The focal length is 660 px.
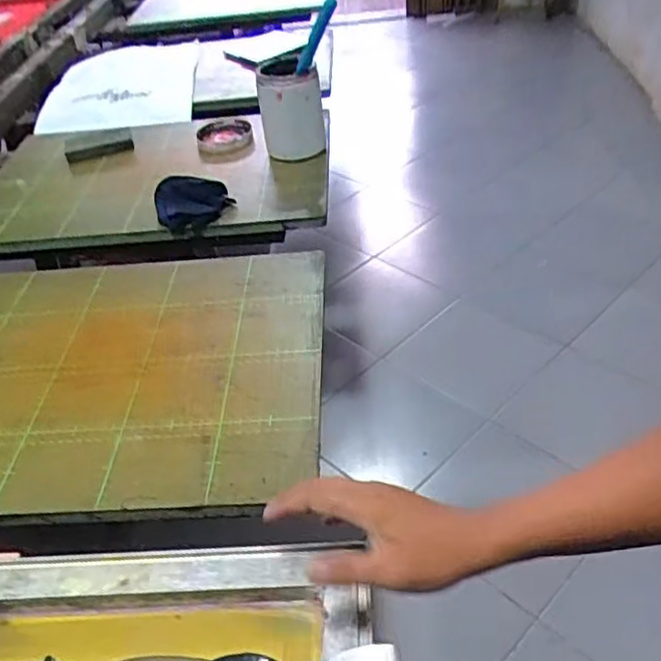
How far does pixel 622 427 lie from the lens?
6.254ft

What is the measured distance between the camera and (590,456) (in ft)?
6.224

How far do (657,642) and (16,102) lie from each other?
1.641 meters

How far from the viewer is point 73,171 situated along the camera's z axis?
1.123 m

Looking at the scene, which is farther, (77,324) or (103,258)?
(103,258)

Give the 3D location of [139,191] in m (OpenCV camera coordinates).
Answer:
(-0.304, -0.220, 1.049)

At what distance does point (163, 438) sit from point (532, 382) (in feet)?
4.777

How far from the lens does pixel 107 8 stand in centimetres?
180.3

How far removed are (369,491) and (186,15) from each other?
1699 millimetres

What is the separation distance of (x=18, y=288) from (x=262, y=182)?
387 mm

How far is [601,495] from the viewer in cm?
42.2

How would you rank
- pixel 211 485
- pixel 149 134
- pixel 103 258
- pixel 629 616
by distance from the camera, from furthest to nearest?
pixel 629 616
pixel 149 134
pixel 103 258
pixel 211 485

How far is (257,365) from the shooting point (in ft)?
2.400

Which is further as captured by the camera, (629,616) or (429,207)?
(429,207)

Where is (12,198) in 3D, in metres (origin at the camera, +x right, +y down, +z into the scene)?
(-0.503, -0.209, 1.042)

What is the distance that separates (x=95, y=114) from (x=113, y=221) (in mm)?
444

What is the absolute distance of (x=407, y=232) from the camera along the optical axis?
268.0 cm

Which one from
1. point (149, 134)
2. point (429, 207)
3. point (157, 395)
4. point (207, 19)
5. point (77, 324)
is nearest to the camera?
point (157, 395)

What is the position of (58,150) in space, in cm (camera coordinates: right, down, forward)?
(-47.4, -31.3, 115.1)

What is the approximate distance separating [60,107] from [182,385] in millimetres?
917

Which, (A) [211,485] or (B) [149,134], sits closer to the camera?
(A) [211,485]

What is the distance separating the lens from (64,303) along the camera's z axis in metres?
0.836

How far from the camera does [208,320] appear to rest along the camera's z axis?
0.793 meters
